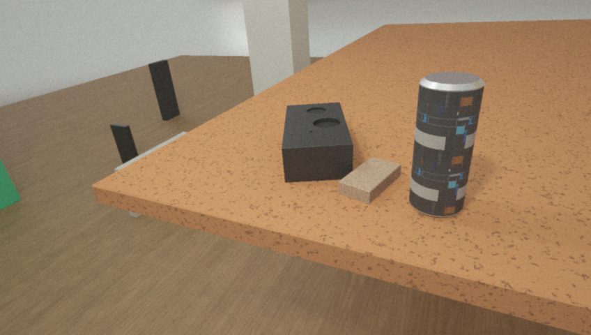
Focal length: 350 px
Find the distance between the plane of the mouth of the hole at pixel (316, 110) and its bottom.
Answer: 3 mm
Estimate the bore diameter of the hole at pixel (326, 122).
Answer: 37 mm
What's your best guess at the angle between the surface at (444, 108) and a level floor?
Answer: 90°
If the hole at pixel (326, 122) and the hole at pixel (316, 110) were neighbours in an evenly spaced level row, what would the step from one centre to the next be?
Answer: 56 mm
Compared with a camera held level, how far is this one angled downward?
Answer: 27°
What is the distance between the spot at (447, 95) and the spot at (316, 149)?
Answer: 164 mm
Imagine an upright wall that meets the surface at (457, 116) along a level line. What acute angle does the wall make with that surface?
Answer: 0°
